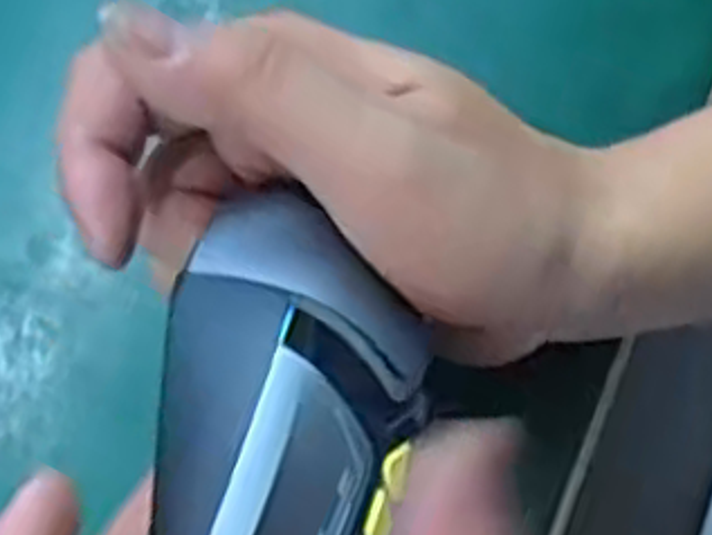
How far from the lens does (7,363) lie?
37.7 cm

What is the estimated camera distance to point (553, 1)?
0.393 m

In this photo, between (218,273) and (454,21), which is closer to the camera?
(218,273)

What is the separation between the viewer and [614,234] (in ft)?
0.944

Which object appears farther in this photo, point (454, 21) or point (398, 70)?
point (454, 21)

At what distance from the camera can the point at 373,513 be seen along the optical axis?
0.261 m

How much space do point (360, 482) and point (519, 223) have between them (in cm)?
6.3

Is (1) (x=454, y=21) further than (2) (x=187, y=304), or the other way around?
(1) (x=454, y=21)

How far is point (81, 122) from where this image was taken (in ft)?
0.875

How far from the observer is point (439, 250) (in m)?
0.266

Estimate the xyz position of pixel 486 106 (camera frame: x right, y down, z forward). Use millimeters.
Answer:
(29, -36, 282)

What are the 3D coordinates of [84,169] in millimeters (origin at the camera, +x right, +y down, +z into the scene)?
(-55, -20, 264)

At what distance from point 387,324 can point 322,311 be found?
0.016 meters

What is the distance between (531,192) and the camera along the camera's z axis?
275 millimetres

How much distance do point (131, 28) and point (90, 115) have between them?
27 millimetres

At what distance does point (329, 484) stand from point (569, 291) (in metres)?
0.074

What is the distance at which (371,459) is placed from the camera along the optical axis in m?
0.256

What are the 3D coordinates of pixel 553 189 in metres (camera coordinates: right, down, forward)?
(0.044, -0.017, 0.282)

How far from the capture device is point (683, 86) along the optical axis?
0.396 meters

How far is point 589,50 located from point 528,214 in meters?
0.140
